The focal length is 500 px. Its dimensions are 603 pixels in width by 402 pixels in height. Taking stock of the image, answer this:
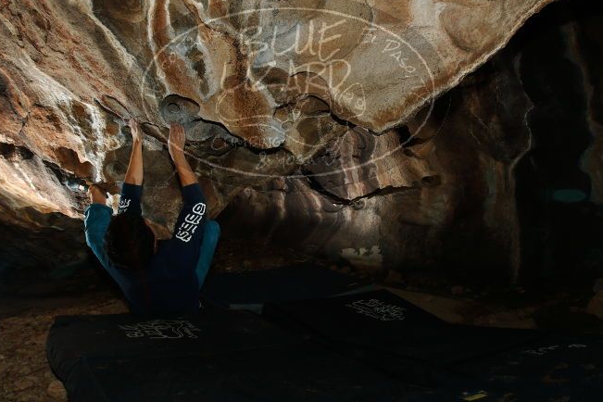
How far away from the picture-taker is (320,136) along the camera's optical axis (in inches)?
146

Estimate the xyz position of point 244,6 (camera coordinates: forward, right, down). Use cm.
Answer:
(256, -29, -100)

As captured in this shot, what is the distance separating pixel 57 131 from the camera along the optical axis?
4.15 metres

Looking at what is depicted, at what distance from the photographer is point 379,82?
293 cm

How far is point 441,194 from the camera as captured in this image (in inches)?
181

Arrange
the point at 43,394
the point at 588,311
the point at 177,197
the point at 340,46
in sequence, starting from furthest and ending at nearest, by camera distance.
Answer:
the point at 177,197 → the point at 588,311 → the point at 340,46 → the point at 43,394

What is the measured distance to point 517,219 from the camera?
13.9ft

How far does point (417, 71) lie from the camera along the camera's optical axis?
9.07 feet

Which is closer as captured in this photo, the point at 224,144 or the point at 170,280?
the point at 170,280

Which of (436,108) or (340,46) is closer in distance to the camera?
(340,46)

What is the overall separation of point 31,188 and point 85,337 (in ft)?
10.5

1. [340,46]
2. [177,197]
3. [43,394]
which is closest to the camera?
[43,394]

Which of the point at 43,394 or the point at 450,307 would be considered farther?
the point at 450,307

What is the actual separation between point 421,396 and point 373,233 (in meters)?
3.20

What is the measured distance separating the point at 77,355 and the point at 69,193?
309 centimetres

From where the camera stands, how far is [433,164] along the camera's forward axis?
14.7ft

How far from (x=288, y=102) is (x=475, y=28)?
1.25 metres

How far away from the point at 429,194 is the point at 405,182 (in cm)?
24

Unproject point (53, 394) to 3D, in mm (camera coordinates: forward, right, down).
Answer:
(2366, -1171, 910)

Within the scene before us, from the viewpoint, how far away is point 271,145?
3.55 m

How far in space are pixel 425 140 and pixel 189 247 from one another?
2.43m

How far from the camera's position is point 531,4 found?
7.82ft

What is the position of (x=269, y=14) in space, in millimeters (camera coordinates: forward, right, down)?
(2641, -172, -987)
